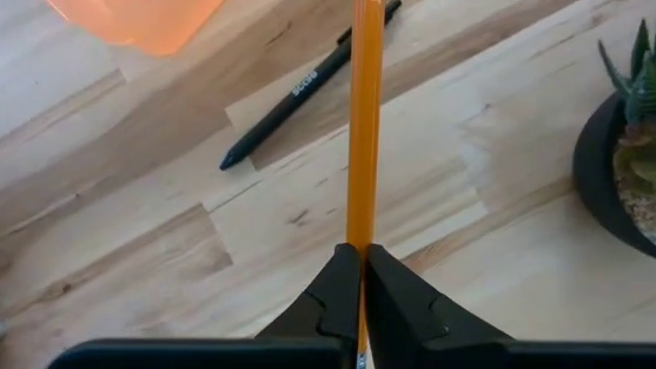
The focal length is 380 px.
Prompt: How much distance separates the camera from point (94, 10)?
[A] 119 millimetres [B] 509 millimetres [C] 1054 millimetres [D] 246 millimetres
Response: D

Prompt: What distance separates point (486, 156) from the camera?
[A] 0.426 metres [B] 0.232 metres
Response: B

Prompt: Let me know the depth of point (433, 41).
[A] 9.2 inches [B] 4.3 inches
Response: A

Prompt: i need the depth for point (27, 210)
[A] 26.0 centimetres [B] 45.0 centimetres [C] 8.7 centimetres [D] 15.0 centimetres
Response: A

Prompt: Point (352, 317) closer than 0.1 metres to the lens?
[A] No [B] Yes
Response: B

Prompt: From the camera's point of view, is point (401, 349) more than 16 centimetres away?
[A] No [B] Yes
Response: A

